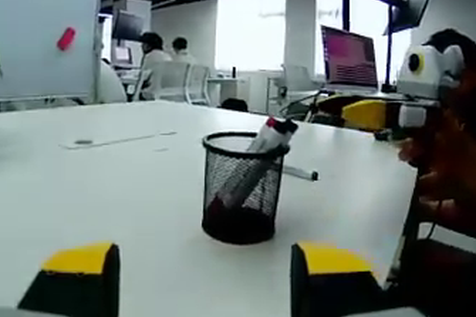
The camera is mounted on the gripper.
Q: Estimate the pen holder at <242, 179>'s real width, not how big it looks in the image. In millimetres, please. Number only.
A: 74
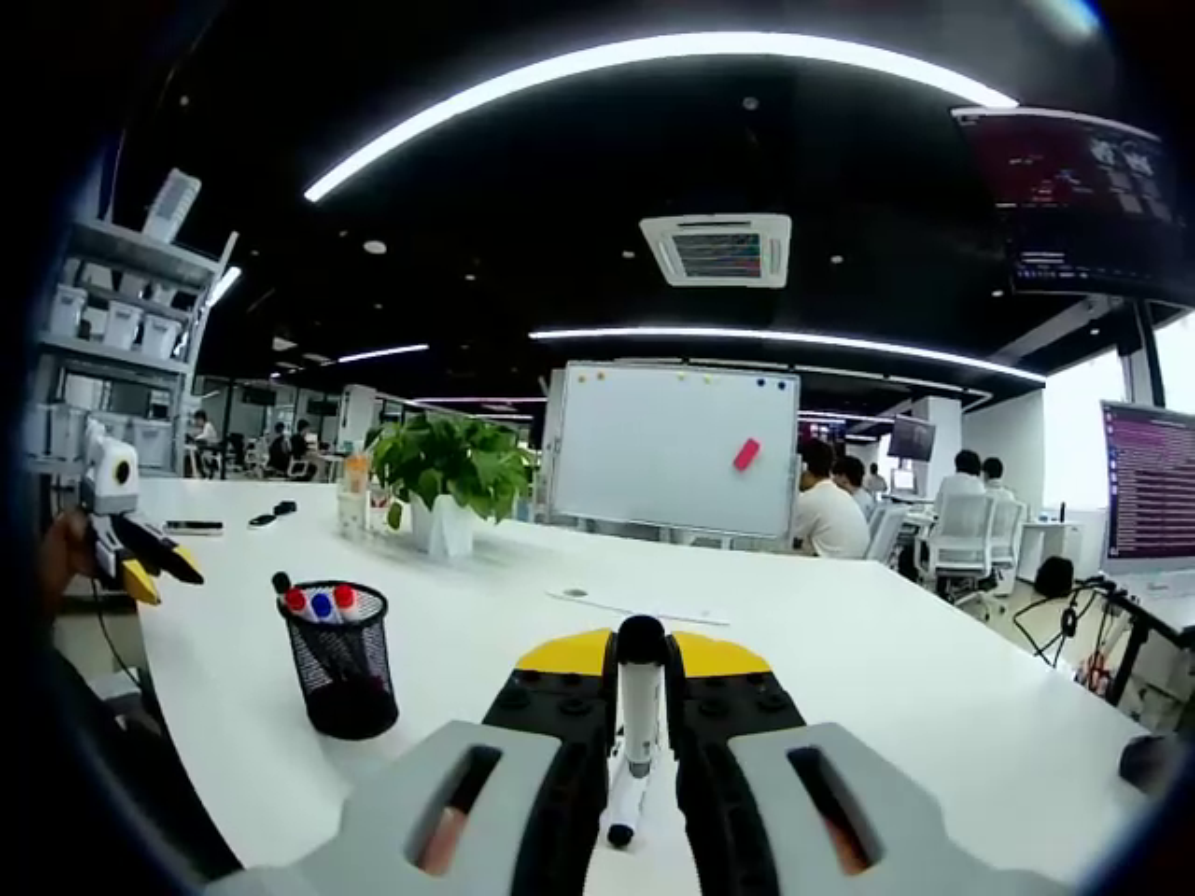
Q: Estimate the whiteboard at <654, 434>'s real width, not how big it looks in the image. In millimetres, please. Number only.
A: 581
